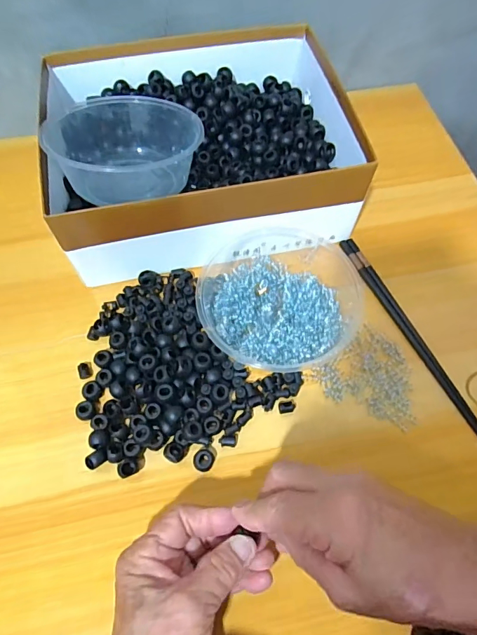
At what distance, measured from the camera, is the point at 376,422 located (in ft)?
1.235

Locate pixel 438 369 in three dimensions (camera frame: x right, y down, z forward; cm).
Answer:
(18.8, 4.9, 39.7)

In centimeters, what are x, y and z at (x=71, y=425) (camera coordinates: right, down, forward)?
(-15.2, 9.8, 38.4)

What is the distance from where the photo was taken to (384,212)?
493 mm

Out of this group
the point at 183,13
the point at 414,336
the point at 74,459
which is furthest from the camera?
the point at 183,13

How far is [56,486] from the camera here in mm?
359

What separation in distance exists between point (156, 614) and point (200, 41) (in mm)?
529

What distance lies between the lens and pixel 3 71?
1.540ft

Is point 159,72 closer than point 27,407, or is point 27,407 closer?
point 27,407

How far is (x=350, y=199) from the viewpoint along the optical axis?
15.88 inches

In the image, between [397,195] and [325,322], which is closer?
[325,322]

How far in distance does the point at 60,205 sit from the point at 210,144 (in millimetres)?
179

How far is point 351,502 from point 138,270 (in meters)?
0.301

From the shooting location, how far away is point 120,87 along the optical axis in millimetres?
471

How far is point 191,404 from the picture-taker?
0.369 meters

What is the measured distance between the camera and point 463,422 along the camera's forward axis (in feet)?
1.239

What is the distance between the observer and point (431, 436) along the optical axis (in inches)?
14.56

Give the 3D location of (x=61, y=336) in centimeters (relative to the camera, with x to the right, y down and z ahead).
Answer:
(-17.7, 1.9, 42.1)

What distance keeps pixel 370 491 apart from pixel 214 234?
0.947ft

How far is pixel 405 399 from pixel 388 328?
74mm

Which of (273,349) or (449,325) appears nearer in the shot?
(273,349)

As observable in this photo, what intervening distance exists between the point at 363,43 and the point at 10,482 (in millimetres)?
626

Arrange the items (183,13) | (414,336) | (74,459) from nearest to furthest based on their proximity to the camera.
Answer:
(74,459) → (414,336) → (183,13)
